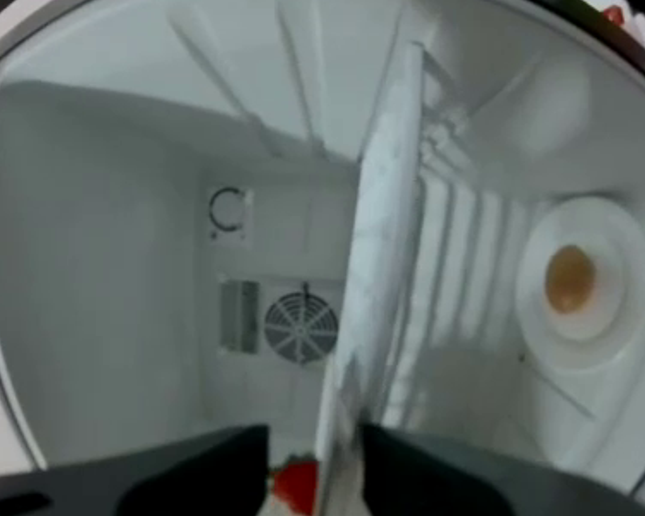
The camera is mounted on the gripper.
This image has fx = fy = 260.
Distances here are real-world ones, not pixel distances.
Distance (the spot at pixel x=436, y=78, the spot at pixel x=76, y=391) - 27.4 cm.
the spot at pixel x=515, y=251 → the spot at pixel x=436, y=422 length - 23.3 cm.
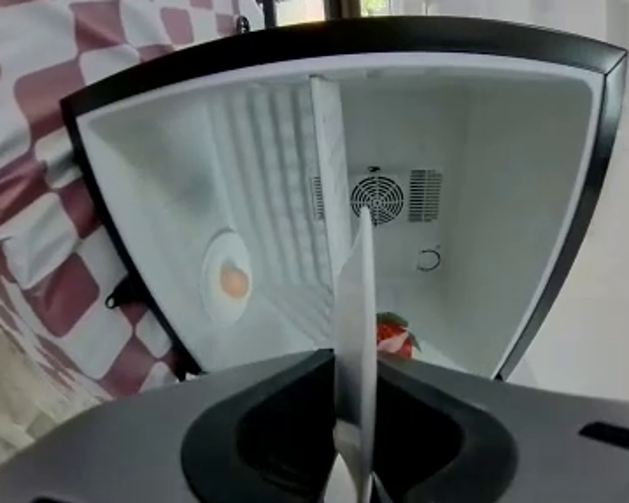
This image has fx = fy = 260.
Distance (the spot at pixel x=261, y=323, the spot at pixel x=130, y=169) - 31.0 cm.
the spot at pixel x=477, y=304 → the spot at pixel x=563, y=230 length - 19.0 cm.
